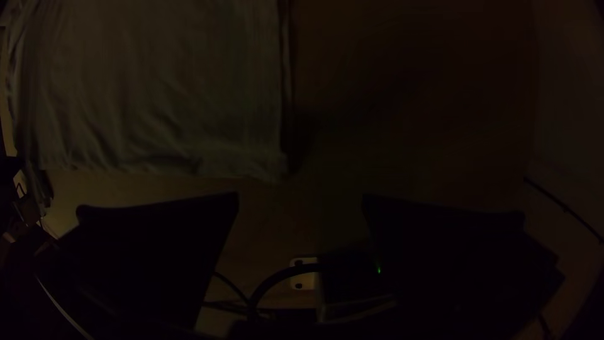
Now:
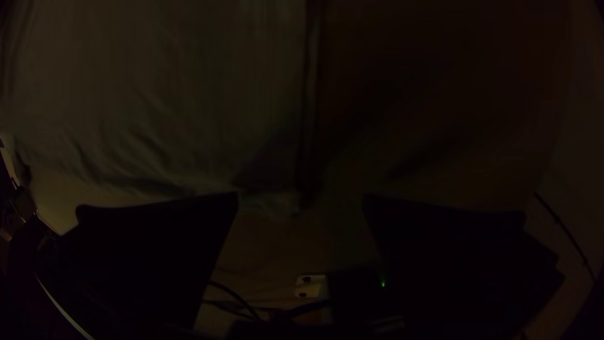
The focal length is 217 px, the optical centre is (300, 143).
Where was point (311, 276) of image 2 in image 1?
[302, 258]
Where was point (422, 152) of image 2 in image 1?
[383, 118]
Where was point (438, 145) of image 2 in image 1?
[397, 111]
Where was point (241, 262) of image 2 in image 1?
[237, 241]
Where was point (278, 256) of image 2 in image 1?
[270, 232]
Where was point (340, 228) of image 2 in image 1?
[323, 196]
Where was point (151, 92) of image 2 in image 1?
[173, 79]
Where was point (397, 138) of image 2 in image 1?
[358, 105]
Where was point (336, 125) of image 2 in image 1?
[306, 96]
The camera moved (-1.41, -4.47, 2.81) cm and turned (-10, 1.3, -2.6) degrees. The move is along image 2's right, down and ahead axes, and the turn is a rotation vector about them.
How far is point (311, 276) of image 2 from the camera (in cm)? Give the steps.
In image 1: (302, 258)
Lens distortion: too large to triangulate
Estimated depth ≈ 16.8 cm
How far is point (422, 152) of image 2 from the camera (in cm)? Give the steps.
In image 1: (383, 118)
Lens distortion: too large to triangulate
Estimated depth ≈ 11.0 cm
